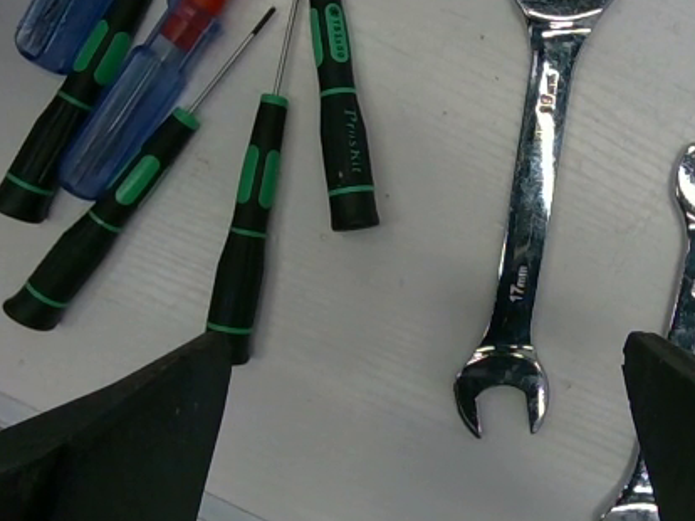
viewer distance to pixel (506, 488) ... 9.4 inches
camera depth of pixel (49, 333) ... 10.6 inches
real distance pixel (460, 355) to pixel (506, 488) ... 2.0 inches
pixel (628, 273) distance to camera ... 8.8 inches
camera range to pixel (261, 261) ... 9.6 inches
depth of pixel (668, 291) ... 8.7 inches
